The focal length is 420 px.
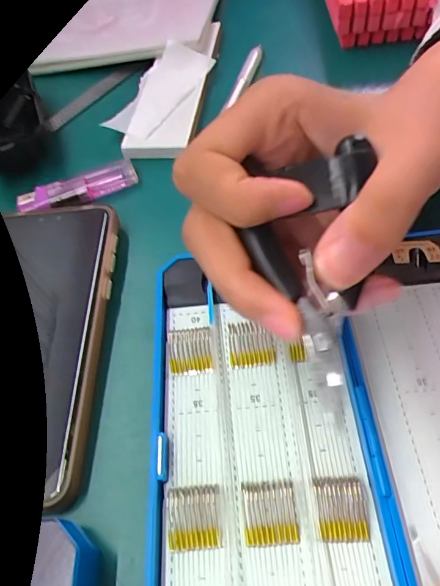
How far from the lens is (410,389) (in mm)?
180

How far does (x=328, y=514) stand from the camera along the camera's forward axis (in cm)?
15.5

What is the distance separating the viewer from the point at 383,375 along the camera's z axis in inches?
7.27

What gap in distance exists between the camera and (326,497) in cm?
15.7

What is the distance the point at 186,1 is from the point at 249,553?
0.74 m

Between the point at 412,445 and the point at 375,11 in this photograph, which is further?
the point at 375,11

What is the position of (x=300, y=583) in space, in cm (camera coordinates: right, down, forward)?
(2.8, 10.2, 14.8)

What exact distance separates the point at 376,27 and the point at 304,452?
32.7 cm

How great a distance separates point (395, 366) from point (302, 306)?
7.2 centimetres

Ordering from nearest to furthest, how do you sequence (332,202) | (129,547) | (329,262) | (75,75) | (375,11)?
(329,262), (332,202), (129,547), (375,11), (75,75)

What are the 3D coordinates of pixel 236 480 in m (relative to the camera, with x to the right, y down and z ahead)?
(0.006, 0.075, 0.168)

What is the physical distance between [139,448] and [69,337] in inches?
32.41

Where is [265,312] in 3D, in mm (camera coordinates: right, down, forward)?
(15, 6, 137)

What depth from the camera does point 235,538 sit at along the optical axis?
0.517ft

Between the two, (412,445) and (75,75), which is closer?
(412,445)

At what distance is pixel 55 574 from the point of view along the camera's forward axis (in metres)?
0.14

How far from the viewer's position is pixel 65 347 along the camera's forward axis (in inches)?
37.08

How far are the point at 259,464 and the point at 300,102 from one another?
0.14m

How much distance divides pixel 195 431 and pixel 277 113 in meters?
0.13

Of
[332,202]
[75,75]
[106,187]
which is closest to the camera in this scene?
[332,202]

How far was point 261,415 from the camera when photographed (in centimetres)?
18.1

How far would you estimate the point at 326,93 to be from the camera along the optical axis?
0.15 meters

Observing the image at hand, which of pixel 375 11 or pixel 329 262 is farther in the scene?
pixel 375 11
